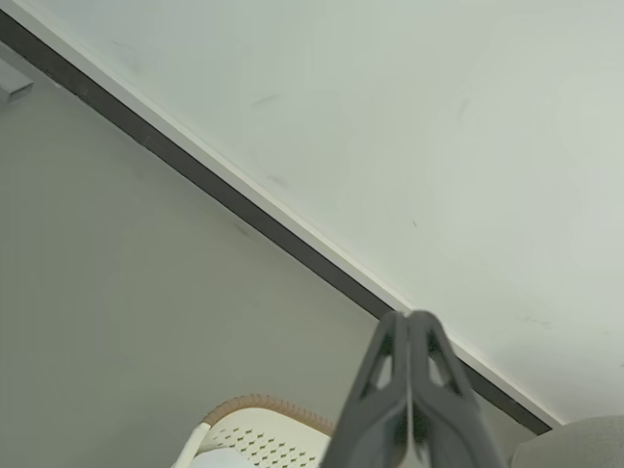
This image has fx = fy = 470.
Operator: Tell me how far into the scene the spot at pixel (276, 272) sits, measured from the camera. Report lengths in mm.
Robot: 787
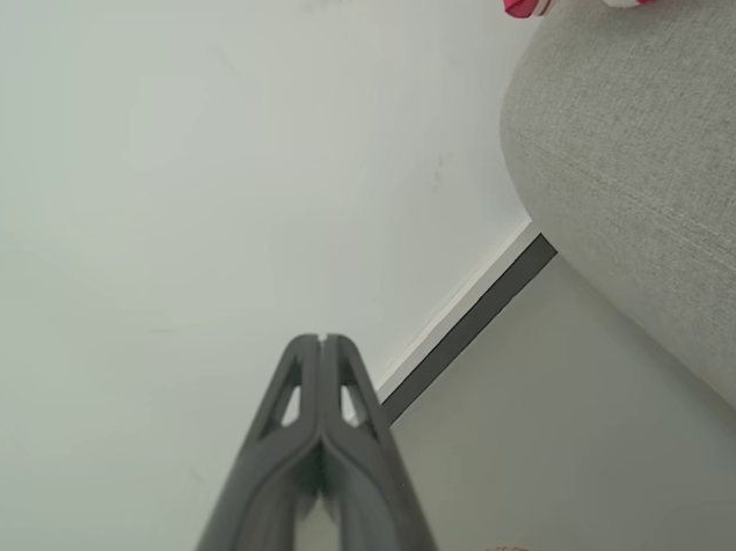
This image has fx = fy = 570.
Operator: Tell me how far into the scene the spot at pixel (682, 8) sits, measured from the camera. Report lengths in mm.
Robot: 272
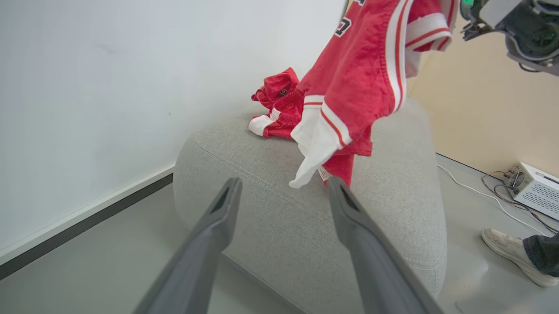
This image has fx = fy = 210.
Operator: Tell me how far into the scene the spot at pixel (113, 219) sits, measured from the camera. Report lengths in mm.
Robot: 598
